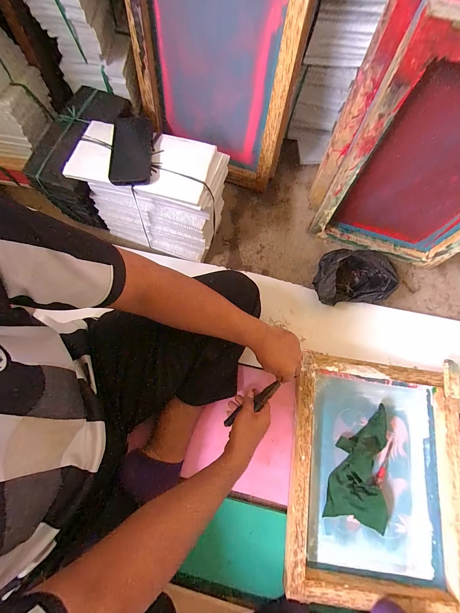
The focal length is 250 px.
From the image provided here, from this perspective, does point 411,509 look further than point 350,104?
Yes

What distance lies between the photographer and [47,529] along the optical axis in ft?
1.099

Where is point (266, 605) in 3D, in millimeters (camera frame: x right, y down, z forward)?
(74, 591, 508)

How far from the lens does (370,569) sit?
52.3 cm

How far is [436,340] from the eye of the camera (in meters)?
0.632

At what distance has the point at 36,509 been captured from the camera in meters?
0.312

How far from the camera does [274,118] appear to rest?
1.931 feet

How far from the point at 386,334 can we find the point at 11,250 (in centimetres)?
74.3

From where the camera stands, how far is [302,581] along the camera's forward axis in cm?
49.4

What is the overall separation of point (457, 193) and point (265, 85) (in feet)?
1.569

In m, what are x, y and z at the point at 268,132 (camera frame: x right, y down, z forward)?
(0.097, -0.436, 0.619)

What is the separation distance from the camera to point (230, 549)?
537 millimetres

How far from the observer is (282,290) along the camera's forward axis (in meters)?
0.673

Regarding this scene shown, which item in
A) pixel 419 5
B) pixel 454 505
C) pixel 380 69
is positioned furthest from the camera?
pixel 454 505

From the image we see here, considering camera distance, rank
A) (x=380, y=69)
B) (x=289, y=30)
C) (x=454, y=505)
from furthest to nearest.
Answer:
1. (x=454, y=505)
2. (x=289, y=30)
3. (x=380, y=69)

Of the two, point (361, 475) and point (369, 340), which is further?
point (369, 340)

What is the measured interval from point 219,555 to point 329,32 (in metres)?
1.136

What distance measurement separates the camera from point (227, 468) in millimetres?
414

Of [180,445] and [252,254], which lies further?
[252,254]

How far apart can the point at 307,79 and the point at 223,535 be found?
109.6cm

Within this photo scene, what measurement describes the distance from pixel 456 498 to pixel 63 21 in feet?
4.206

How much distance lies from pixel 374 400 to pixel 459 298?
38.3cm

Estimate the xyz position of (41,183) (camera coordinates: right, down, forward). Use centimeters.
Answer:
(-42.3, -27.9, 57.1)
